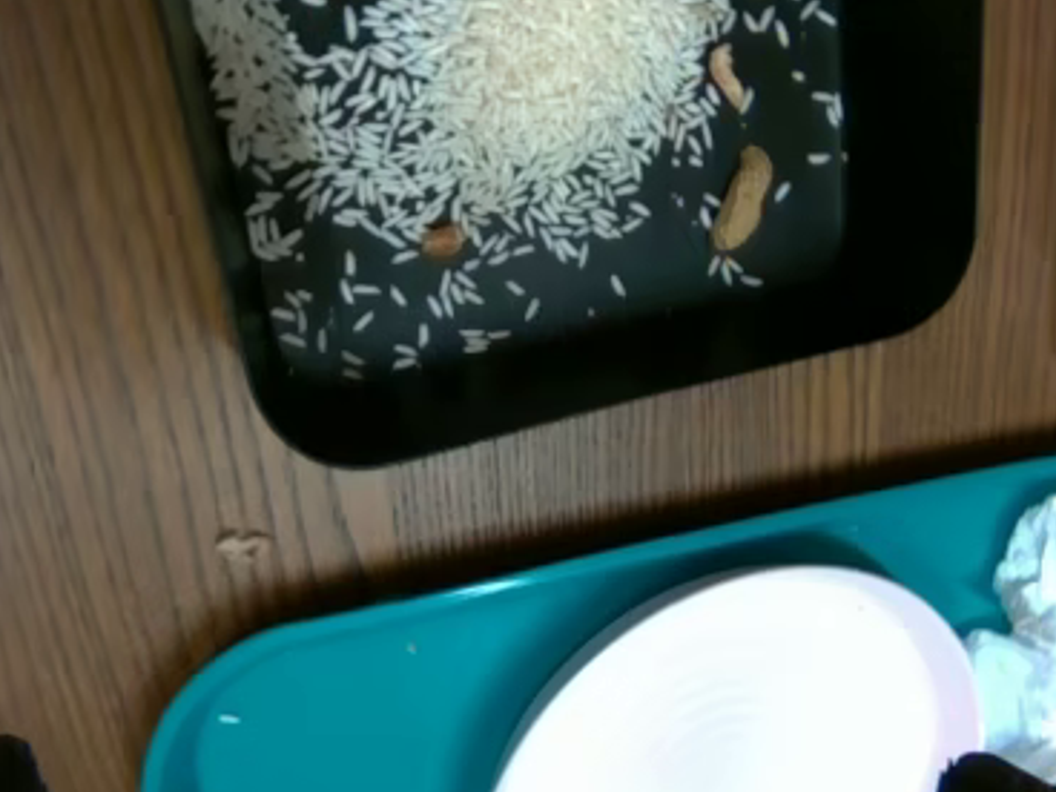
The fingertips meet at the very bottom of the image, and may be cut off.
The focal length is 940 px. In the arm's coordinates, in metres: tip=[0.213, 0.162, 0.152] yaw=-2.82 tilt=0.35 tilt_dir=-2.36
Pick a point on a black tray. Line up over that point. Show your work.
Black tray: pixel (856, 251)
Where the gripper would land: (311, 439)
Error right in the image ≈ 0.161 m
Error up in the image ≈ 0.039 m
Image right, in the arm's axes = (cos(yaw), sin(yaw)) = (cos(-2.82), sin(-2.82)) = (-0.949, -0.316)
Image up, in the arm's axes = (-sin(yaw), cos(yaw)) = (0.316, -0.949)
Move = error right × image right + error up × image up = 0.161 × (-0.949, -0.316) + 0.039 × (0.316, -0.949) = (-0.140, -0.088) m
Goal = tip + move = (0.213, 0.162) + (-0.140, -0.088) = (0.073, 0.074) m
Length of the move = √((-0.140)² + (-0.088)²) = 0.165 m
Lined up before moving (within 0.02 m)? 0.165 ≥ 0.02, so no
